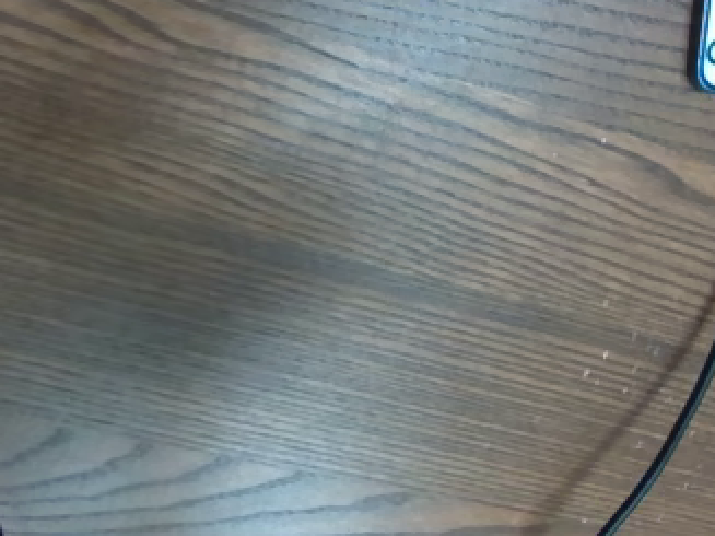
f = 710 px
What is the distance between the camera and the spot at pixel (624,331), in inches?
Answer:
11.5 inches.
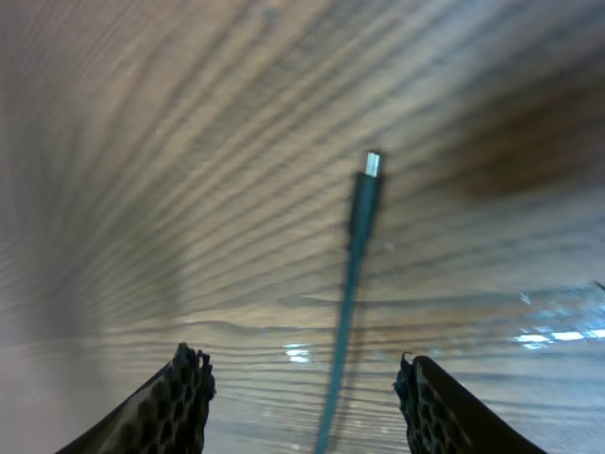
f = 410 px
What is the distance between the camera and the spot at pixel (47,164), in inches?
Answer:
10.1 inches.
